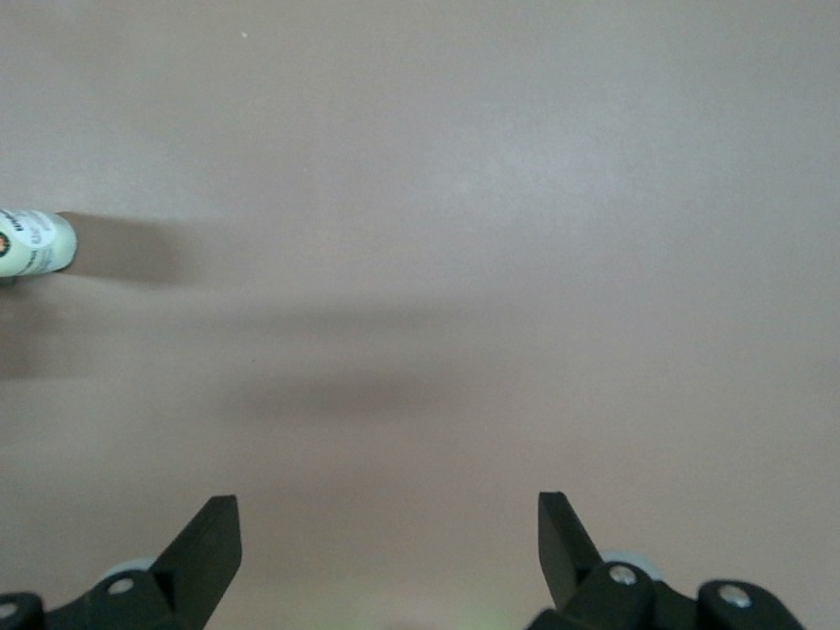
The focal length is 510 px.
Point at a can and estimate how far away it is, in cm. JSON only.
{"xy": [33, 244], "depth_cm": 53.2}
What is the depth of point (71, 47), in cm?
57.4
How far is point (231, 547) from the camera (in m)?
0.147
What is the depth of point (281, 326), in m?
0.613
